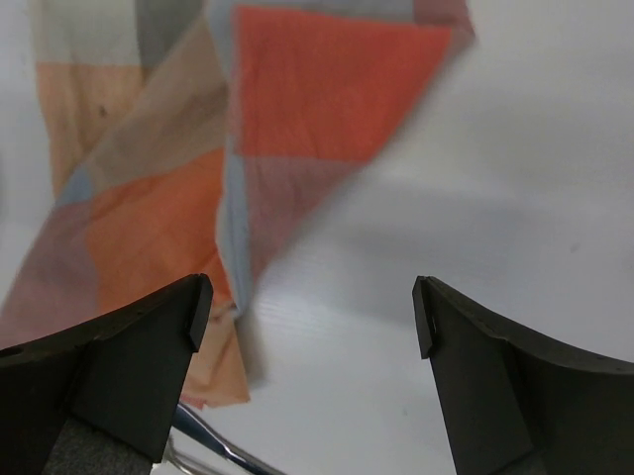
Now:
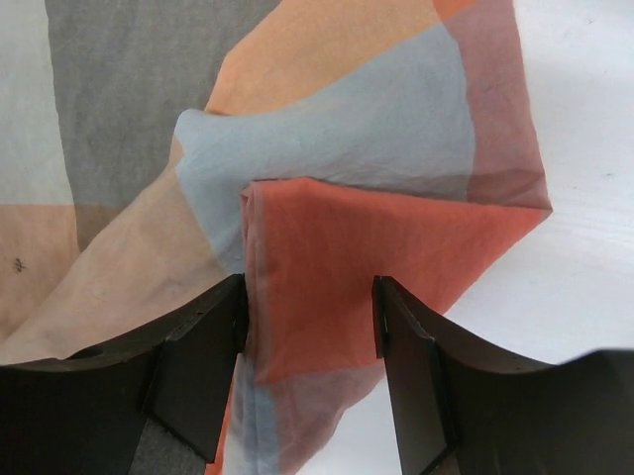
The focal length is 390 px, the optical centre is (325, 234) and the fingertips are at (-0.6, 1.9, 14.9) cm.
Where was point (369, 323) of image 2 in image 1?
[330, 125]
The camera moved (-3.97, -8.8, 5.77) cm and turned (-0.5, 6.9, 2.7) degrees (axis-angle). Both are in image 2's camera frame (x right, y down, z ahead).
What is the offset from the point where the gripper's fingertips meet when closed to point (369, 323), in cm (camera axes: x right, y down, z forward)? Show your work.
Match in image 1: (330, 125)
Lens distortion: small
Without the rotation = (330, 125) rotated by (0.5, -6.9, -2.7) degrees = (278, 122)
Shift in y = 122 − 323 = -201 px
Pixels from centre = 122 − 234 = -112 px
Depth = (focal length × move down − pixels from centre × move ahead) ÷ shift = (390 × (-8.8) − (-112) × 5.77) ÷ (-201) = (-3432 − (-646.24)) ÷ (-201) = -2785.76 ÷ (-201) = 13.9 cm
Right of the camera = (x − centre x) × depth ÷ focal length = (369 − 325) × 13.9 ÷ 390 = 1.6 cm
Down from the camera = (y − centre y) × depth ÷ focal length = (323 − 234) × 13.9 ÷ 390 = 3.2 cm
Offset = (right, down, depth) − fingertips = (1.6, 3.2, 13.9) − (-0.6, 1.9, 14.9) = (2.2, 1.3, -1.0) cm
Between the fingers? maybe
